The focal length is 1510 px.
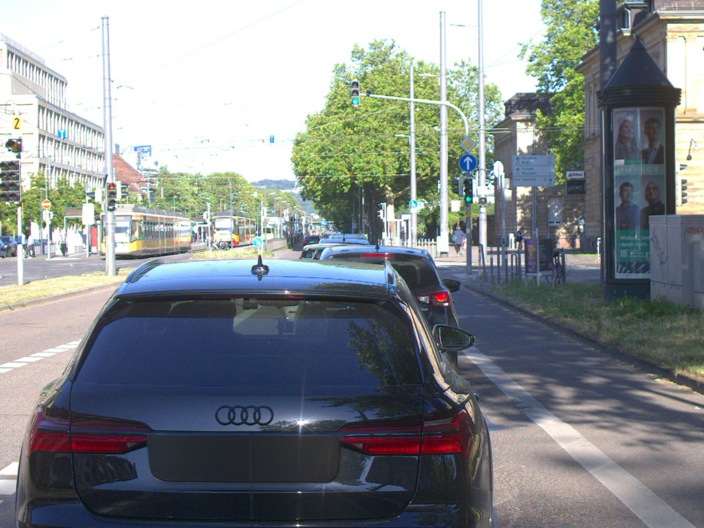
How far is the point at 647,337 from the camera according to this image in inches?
826

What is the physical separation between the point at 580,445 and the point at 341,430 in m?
6.65

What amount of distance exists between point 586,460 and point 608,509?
2.06 meters

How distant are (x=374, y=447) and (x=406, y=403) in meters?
0.21

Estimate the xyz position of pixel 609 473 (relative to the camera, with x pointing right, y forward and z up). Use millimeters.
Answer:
(1714, 10081, -1389)

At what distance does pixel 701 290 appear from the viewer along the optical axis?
25.8m

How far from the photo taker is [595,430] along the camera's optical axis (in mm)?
12448

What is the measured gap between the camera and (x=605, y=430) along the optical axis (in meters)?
12.3

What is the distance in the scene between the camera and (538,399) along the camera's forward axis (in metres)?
15.0

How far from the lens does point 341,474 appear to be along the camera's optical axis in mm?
5148

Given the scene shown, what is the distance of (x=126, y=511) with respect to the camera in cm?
523

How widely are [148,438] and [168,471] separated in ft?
0.55

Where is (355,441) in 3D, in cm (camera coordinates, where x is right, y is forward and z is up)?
(1, 518, -60)

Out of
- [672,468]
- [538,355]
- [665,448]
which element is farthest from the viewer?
[538,355]

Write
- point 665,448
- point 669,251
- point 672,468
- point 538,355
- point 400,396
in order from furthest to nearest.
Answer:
point 669,251 → point 538,355 → point 665,448 → point 672,468 → point 400,396

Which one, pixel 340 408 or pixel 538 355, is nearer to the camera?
pixel 340 408

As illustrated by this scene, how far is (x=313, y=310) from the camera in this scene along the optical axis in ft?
18.4

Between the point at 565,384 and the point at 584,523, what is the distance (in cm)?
808

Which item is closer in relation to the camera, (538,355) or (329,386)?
(329,386)

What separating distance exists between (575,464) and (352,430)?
5.56 meters

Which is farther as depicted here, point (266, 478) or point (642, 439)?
point (642, 439)

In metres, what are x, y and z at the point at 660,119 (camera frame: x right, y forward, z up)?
(6.14, 30.07, 2.85)

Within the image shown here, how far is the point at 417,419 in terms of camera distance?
5.25 m
